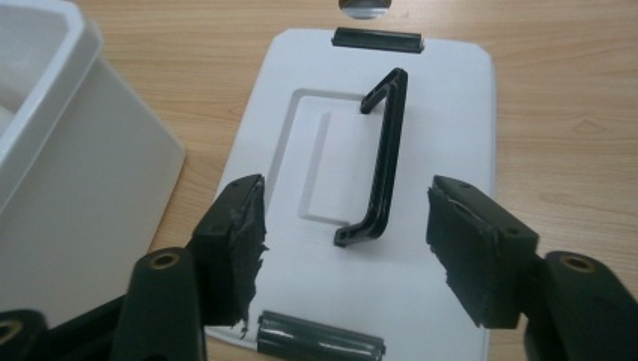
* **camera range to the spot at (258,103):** 23.8 centimeters
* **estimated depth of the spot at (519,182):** 22.2 centimeters
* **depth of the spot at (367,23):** 29.0 centimeters
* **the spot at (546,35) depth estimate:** 26.3 centimeters
